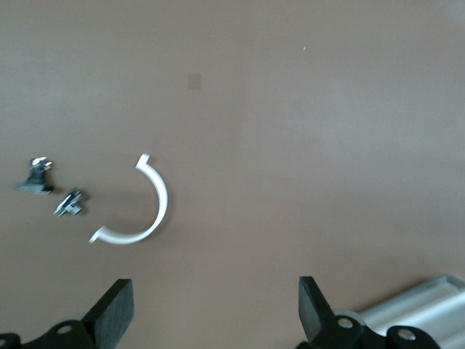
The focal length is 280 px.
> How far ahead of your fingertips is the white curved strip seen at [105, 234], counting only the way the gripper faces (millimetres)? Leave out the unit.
363
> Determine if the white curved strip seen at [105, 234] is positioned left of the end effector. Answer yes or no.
yes
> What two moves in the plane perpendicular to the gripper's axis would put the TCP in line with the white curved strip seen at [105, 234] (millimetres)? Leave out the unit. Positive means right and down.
(-236, 78)
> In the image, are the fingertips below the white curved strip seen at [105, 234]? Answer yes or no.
yes
